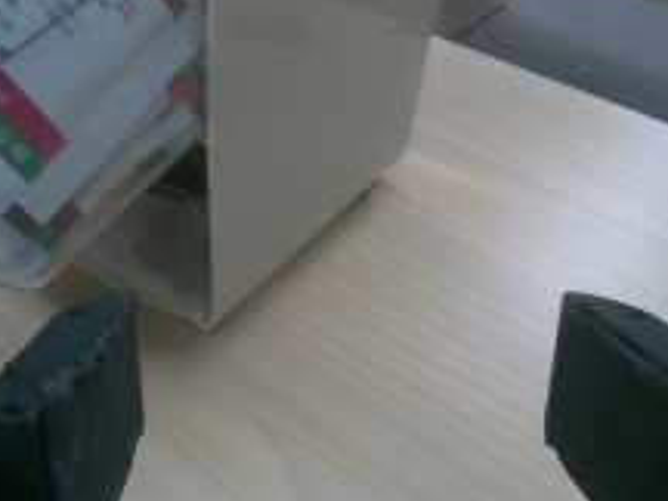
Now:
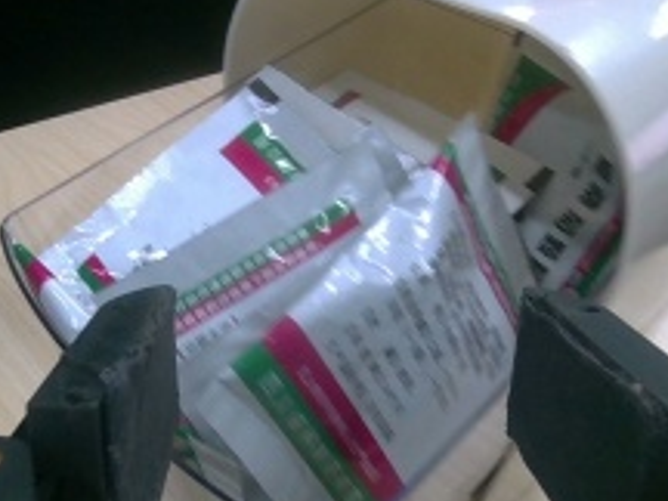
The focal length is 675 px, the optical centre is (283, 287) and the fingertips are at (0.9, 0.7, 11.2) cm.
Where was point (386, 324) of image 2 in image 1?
out of view
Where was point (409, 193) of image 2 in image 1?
out of view
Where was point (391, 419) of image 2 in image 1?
[0, 34]
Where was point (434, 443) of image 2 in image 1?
[70, 77]
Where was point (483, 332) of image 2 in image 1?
out of view
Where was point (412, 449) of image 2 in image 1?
[43, 78]
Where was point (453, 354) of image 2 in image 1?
out of view
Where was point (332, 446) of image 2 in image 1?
out of view
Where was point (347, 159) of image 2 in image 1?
out of view
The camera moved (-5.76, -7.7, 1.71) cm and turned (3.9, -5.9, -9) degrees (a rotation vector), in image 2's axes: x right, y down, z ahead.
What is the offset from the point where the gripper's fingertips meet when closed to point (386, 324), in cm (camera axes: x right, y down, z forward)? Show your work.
Match in image 1: out of view, so can't triangulate
Depth ~ 12.6 cm
Right of the camera = (x - centre x) * depth / focal length = (386 - 283) * 12.6 / 675 = 1.9 cm
Down from the camera = (y - centre y) * depth / focal length = (324 - 287) * 12.6 / 675 = 0.7 cm
Offset = (right, down, depth) - fingertips = (1.9, 0.7, 12.6) - (0.9, 0.7, 11.2) = (1.0, 0.0, 1.4) cm
Between the fingers? maybe
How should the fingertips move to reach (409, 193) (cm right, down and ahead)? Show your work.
Match in image 1: out of view, so can't triangulate
Depth ~ 13.2 cm
Right of the camera = (x - centre x) * depth / focal length = (409 - 283) * 13.2 / 675 = 2.5 cm
Down from the camera = (y - centre y) * depth / focal length = (193 - 287) * 13.2 / 675 = -1.8 cm
Offset = (right, down, depth) - fingertips = (2.5, -1.8, 13.2) - (0.9, 0.7, 11.2) = (1.6, -2.5, 2.0) cm
Between the fingers? no
